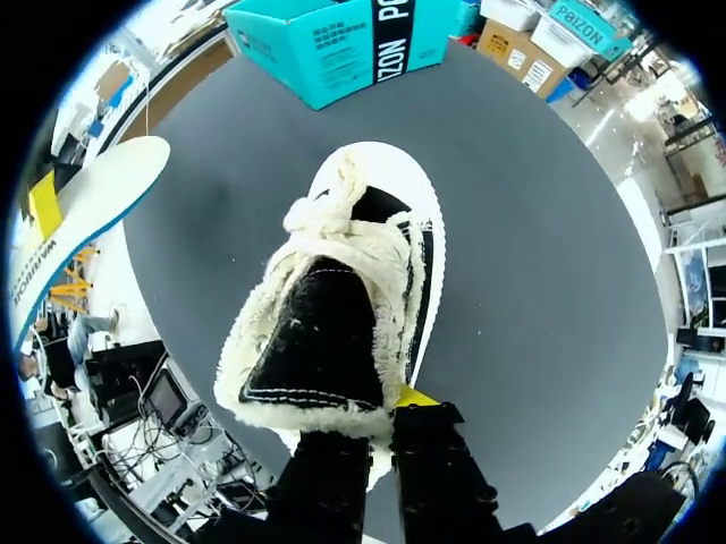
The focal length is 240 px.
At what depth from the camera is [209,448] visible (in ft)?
2.267

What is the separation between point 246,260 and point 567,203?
0.403 meters

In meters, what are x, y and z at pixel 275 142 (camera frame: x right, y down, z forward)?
(-0.127, -0.180, 0.233)

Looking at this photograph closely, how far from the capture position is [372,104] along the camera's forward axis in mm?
234

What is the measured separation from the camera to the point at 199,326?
22.4cm

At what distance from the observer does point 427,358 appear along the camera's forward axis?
22.1 cm

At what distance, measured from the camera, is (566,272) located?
8.86 inches

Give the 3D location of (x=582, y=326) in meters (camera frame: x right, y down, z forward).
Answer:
(0.264, 0.050, 0.222)

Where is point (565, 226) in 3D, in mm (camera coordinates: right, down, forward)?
(239, -80, 228)

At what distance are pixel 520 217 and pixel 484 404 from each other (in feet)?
0.694

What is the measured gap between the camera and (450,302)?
224 millimetres

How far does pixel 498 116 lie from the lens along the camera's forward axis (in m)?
0.235

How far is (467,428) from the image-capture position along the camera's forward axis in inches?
8.56

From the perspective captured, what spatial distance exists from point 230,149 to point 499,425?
48.4 cm

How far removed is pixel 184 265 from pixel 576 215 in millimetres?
519

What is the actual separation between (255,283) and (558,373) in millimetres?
367

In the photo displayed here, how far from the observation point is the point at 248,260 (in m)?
0.227

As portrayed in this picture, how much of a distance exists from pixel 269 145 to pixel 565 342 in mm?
437
